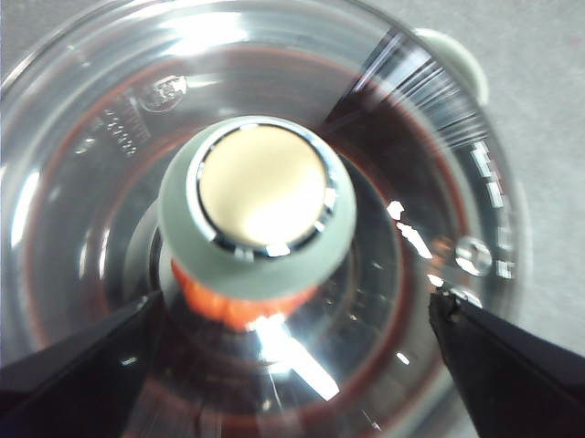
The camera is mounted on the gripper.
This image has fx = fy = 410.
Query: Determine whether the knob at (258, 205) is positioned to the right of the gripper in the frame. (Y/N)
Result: N.
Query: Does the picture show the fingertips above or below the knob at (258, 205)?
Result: The fingertips appear below the knob at (258, 205) in the picture.
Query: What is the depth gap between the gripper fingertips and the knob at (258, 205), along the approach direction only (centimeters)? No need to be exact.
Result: Something like 1cm.
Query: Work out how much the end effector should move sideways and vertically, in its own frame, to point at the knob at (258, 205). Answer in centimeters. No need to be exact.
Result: The gripper should go 1cm to the left and 3cm up.
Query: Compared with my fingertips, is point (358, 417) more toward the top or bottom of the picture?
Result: Point (358, 417) is closer to the bottom edge than the fingertips.
